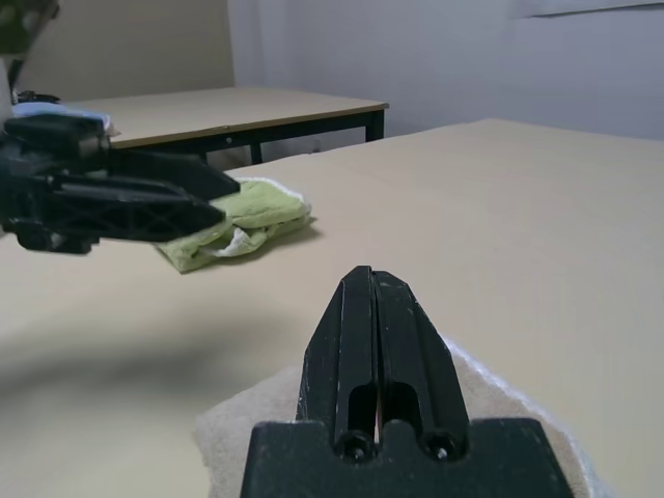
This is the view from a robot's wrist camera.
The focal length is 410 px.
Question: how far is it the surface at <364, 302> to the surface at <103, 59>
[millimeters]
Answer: 2438 millimeters

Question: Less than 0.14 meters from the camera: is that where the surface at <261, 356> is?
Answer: No

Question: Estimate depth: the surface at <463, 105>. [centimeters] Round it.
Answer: 147 centimeters

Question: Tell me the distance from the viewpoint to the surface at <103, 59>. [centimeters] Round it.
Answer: 203 centimeters

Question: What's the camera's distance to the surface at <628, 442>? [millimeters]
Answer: 225 millimeters

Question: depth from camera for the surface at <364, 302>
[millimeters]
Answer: 100 millimeters

